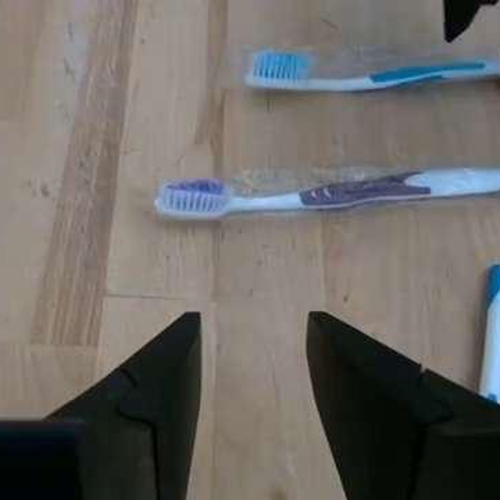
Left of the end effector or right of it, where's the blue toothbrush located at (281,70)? right
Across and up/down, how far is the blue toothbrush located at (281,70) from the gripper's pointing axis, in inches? right: 1.0in / up: 2.5in
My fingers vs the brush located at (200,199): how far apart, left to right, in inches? left: 0.6in
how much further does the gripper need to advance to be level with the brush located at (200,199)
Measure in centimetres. 9.0cm
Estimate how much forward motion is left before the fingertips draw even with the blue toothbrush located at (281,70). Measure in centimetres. 15.0cm
